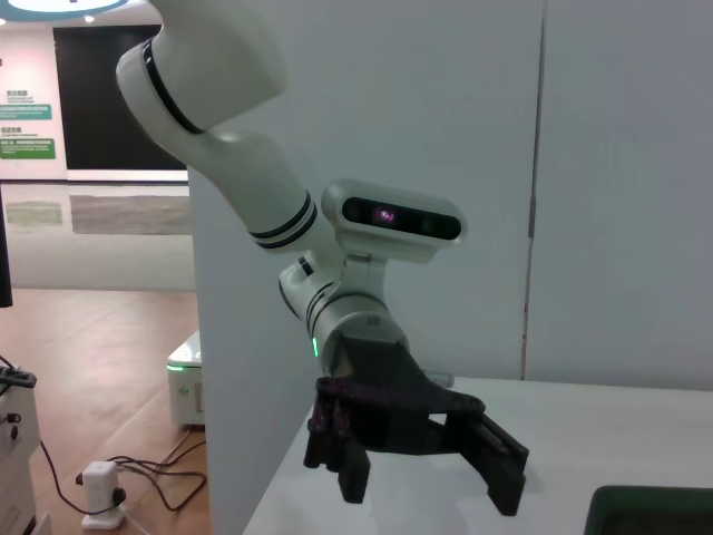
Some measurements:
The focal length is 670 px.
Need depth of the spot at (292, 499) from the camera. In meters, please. 0.53
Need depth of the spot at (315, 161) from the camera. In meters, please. 0.77
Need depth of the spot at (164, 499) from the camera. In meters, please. 2.07
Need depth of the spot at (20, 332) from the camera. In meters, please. 3.62
